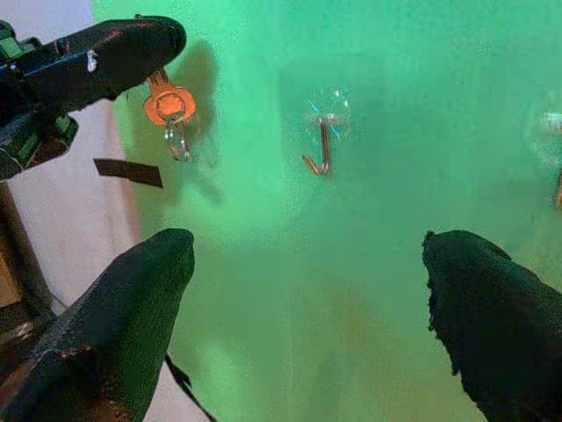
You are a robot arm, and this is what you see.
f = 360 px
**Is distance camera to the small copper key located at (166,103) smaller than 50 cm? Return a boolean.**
true

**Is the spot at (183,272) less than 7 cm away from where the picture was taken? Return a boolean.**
false

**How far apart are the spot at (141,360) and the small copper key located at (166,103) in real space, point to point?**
approximately 15.7 cm

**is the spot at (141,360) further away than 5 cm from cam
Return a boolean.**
true

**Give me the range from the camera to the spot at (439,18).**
approximately 12.7 cm

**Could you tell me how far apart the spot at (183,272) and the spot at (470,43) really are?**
approximately 12.1 cm

